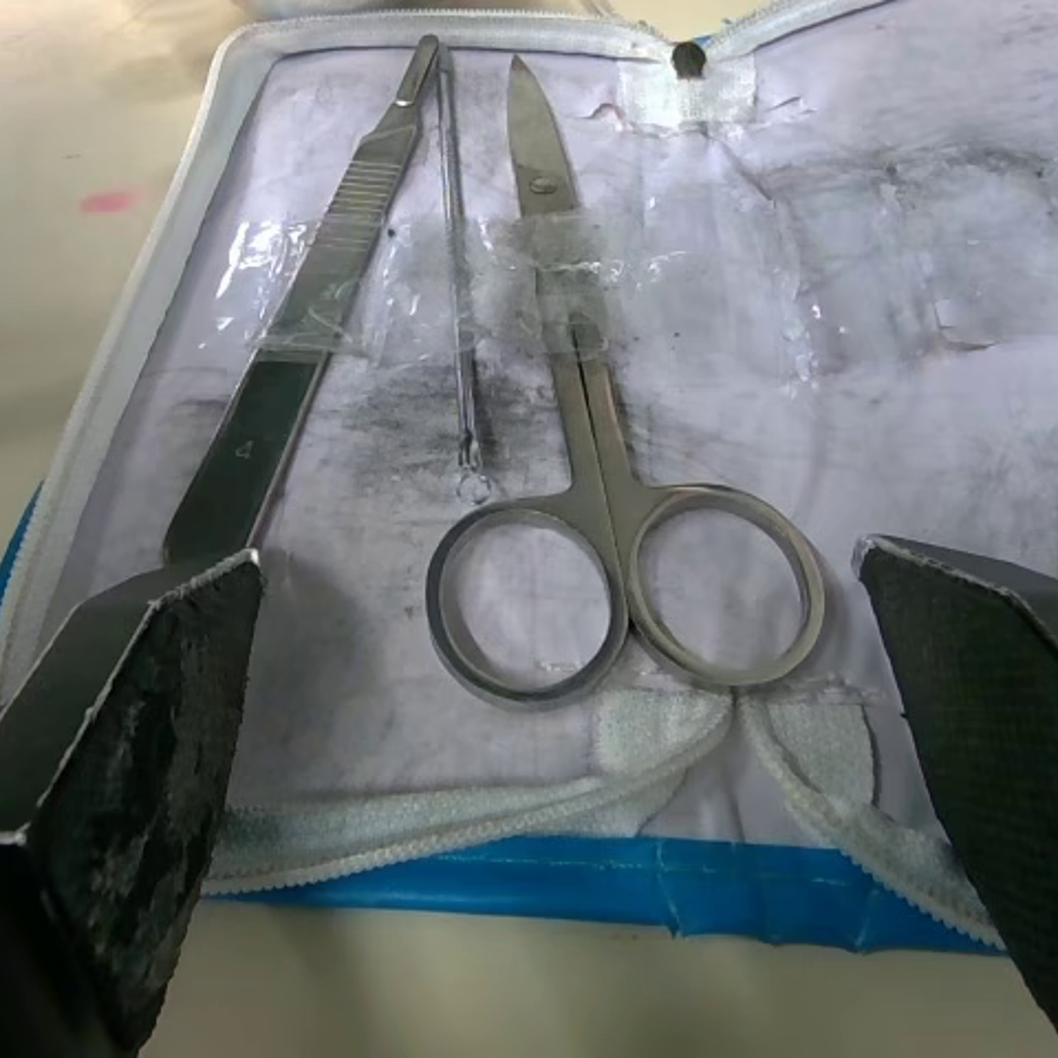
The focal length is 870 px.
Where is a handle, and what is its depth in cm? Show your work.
Pixel: (554, 512)
Opposite edges: (429, 629), (620, 582)
Size in pixels = sqrt((620 - 429)^2 + (629 - 582)^2) = 197 px
True size: about 2.2 cm
Distance from the camera = focal length * true size / size in pixels = 870 * 2.2 / 197 = 9.7 cm
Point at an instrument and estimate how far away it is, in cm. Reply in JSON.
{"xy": [609, 512], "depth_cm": 10.3}
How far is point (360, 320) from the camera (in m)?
0.123
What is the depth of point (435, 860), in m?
0.084
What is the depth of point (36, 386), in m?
0.121
